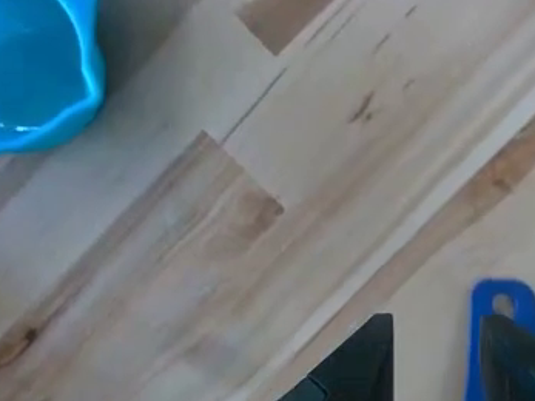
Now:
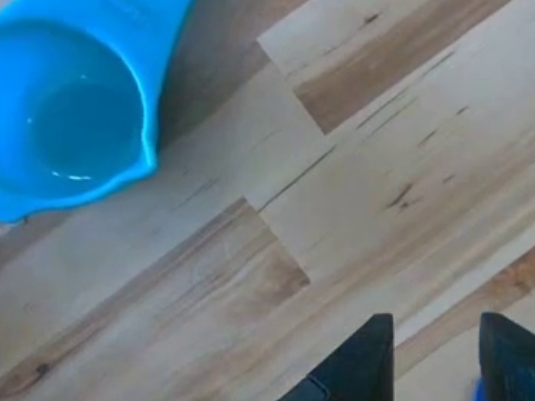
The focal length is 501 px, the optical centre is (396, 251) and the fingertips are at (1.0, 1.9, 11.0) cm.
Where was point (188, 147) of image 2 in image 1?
[139, 88]
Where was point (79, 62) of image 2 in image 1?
[11, 8]
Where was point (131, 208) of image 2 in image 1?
[93, 157]
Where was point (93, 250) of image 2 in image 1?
[61, 205]
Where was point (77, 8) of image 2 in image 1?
out of view
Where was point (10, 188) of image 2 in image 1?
out of view
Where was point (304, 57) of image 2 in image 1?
out of view
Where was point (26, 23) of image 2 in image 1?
out of view
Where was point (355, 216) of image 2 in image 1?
[319, 135]
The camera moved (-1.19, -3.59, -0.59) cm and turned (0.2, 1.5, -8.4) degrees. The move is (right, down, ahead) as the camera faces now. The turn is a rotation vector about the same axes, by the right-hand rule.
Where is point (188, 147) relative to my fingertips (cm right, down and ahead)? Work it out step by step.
Same point in image 1: (139, 88)
Lens distortion: small
With the camera's turn undone = (139, 88) rotated by (-0.2, -1.5, 8.4) degrees = (150, 51)
Disparity in y = 51 - 147 = -96 px
Pixels from centre = 51 - 251 = -200 px
Depth = (focal length * move down - pixels from centre * move ahead) / disparity = (501 * (-3.59) - (-200) * (-0.59)) / (-96) = (-1798.59 - 118) / (-96) = -1916.59 / (-96) = 20.0 cm
Right of the camera = (x - centre x) * depth / focal length = (188 - 396) * 20.0 / 501 = -8.3 cm
Down from the camera = (y - centre y) * depth / focal length = (147 - 251) * 20.0 / 501 = -4.2 cm
Offset = (right, down, depth) - fingertips = (-8.3, -4.2, 20.0) - (1.0, 1.9, 11.0) = (-9.3, -6.1, 9.0) cm
Would closing now pinch that exact spot? no
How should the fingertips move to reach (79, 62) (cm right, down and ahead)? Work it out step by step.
Same point in image 1: (11, 8)
Lens distortion: small
With the camera's turn undone = (11, 8) rotated by (-0.2, -1.5, 8.4) degrees = (31, -50)
Disparity in y = -50 - 62 = -112 px
Pixels from centre = -50 - 251 = -301 px
Depth = (focal length * move down - pixels from centre * move ahead) / disparity = (501 * (-3.59) - (-301) * (-0.59)) / (-112) = (-1798.59 - 177.59) / (-112) = -1976.18 / (-112) = 17.6 cm
Right of the camera ≈ -11.3 cm
Down from the camera ≈ -6.8 cm
Offset = (right, down, depth) - fingertips = (-11.3, -6.8, 17.6) - (1.0, 1.9, 11.0) = (-12.3, -8.7, 6.6) cm
Would closing now pinch that exact spot? no
